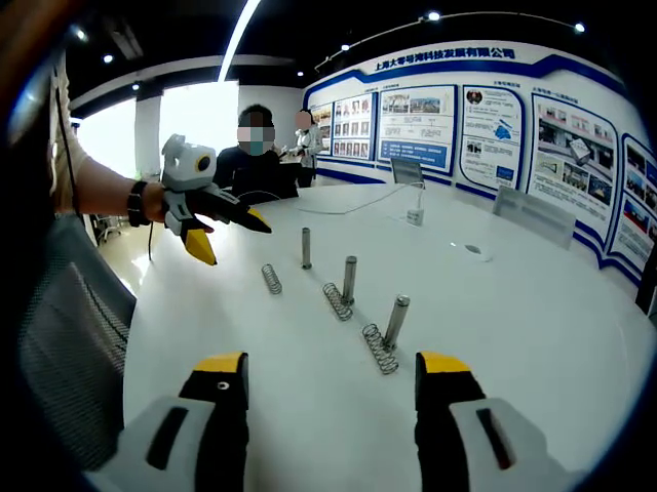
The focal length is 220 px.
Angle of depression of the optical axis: 25 deg
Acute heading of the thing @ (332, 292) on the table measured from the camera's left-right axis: 67 deg
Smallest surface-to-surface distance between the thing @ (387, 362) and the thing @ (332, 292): 2.1 cm
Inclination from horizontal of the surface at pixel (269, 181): 72 deg
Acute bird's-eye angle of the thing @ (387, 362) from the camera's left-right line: 78 deg
